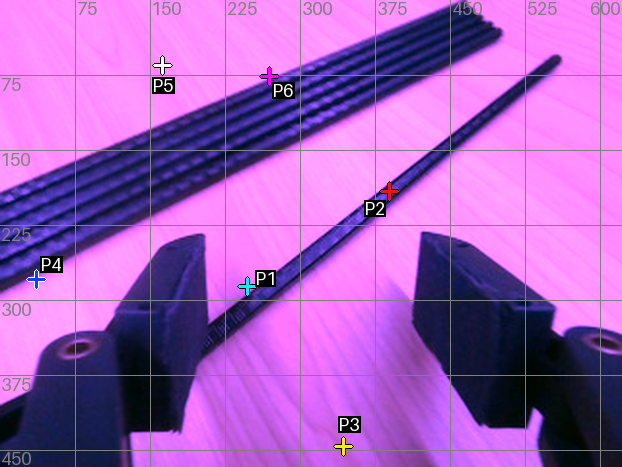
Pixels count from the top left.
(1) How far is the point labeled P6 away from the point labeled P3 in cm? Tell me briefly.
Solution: I'd say 11.8 cm.
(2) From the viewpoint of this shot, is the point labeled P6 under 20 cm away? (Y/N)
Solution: Y.
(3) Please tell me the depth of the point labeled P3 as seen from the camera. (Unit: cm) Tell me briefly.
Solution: Estimated at 9.5 cm.
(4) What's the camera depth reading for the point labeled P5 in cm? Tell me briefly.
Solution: Around 15.0 cm.
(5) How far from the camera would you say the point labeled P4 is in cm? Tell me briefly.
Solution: Maybe 11.0 cm.
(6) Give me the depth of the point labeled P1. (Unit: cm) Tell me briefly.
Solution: About 11.2 cm from the camera.
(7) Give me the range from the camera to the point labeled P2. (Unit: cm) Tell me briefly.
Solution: The point labeled P2 sits about 12.7 cm away.
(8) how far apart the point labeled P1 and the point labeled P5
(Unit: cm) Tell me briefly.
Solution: 9.2 cm or so.
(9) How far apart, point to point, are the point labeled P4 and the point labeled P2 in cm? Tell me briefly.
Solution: I get 10.3 cm.
